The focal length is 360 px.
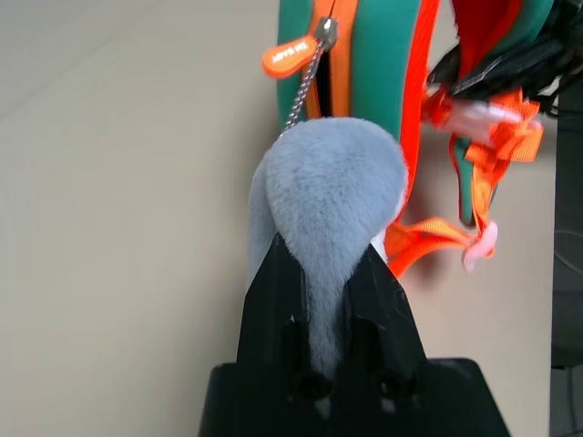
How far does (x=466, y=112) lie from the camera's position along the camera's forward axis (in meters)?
0.24

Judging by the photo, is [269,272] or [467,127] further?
[467,127]

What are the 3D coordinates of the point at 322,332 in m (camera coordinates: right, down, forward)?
(0.008, 0.028, 0.090)

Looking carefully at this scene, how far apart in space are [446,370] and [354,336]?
23 millimetres

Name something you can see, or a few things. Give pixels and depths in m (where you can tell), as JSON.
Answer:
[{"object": "thin twisted cord", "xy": [305, 86]}, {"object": "metal zipper slider", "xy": [325, 34], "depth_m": 0.163}]

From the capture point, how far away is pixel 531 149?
9.44 inches

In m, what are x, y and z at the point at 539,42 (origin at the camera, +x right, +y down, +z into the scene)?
(0.154, -0.111, 0.223)

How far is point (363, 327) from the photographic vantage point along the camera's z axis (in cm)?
8.0

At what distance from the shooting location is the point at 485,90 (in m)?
0.23

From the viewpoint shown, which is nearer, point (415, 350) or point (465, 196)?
point (415, 350)

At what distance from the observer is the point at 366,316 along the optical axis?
7.9cm

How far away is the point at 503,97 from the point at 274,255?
0.22 m

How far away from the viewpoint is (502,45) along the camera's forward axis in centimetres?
21.8

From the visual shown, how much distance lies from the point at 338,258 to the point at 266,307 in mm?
24

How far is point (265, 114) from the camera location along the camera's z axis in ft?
1.34

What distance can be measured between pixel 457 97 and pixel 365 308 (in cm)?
21.3

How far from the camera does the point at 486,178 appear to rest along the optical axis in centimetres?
26.3
